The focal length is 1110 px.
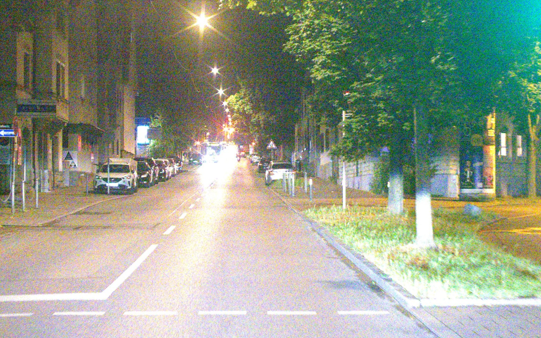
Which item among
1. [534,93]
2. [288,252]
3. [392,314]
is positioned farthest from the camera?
[534,93]

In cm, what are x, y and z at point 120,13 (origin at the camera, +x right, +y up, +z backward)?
(-1036, 1068, -7681)

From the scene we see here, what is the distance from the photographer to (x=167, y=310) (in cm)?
1114

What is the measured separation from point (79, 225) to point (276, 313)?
16.3 m

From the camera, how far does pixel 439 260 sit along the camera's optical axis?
15286mm

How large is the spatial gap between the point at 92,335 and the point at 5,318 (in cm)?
143

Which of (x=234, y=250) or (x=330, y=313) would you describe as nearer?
(x=330, y=313)

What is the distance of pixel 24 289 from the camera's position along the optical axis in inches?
519

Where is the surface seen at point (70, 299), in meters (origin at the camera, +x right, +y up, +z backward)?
(-2.18, -1.41, -12.07)

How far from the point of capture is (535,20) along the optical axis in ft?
54.2

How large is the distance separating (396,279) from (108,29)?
60327 mm

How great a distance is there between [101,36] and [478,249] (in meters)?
54.1

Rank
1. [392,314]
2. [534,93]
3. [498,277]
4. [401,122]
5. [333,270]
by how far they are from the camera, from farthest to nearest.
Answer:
[534,93] > [401,122] > [333,270] > [498,277] > [392,314]

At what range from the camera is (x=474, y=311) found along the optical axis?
10.8 meters

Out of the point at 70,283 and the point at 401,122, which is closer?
the point at 70,283

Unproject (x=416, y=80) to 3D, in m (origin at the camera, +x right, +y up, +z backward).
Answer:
(1.84, 1.10, -13.95)

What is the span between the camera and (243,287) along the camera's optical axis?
13266 millimetres

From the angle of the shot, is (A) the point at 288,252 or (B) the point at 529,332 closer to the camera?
(B) the point at 529,332

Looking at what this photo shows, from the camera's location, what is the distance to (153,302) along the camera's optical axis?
468 inches

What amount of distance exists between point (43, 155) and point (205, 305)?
126 feet

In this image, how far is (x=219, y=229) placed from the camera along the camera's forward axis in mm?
24679

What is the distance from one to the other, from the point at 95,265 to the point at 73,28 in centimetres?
3809

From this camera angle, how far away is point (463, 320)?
10.2 m
